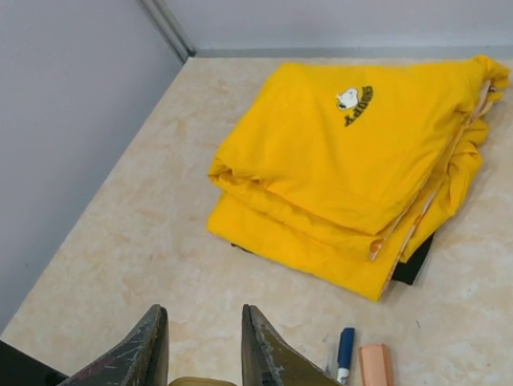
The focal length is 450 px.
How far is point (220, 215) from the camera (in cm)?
57.5
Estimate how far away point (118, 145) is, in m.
0.865
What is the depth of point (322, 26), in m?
0.679
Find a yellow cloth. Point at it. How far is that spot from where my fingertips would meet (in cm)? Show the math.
Where the fingertips would meet: pixel (208, 314), depth ~ 14.9 cm
Yellow cloth: pixel (348, 162), depth ~ 50.9 cm
Ahead = object depth - fingertip depth = 50.9 - 14.9 = 36.0 cm
Right of the fingertips ~ 14.8 cm
Down from the fingertips ~ -12.1 cm
Straight-line distance = sqrt(ahead**2 + right**2 + down**2) = sqrt(36.0**2 + 14.8**2 + (-12.1)**2) = 40.8 cm
